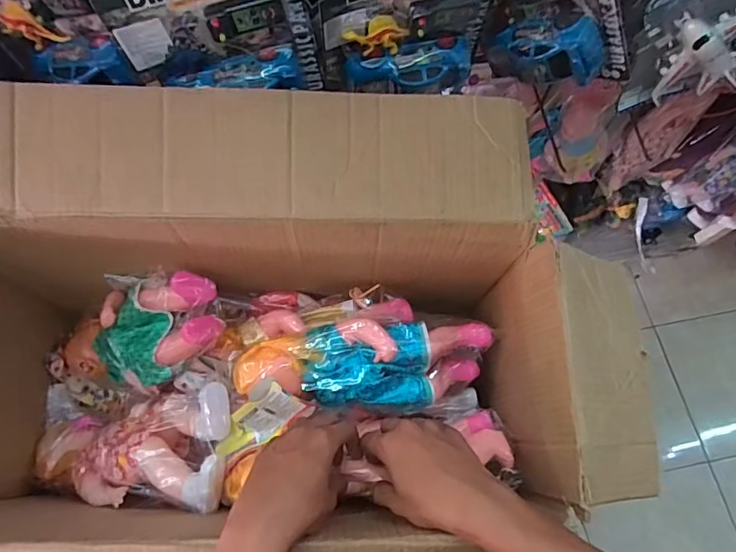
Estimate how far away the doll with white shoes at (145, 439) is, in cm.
62.3
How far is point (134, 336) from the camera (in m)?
0.63
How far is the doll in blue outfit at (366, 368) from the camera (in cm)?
62.9
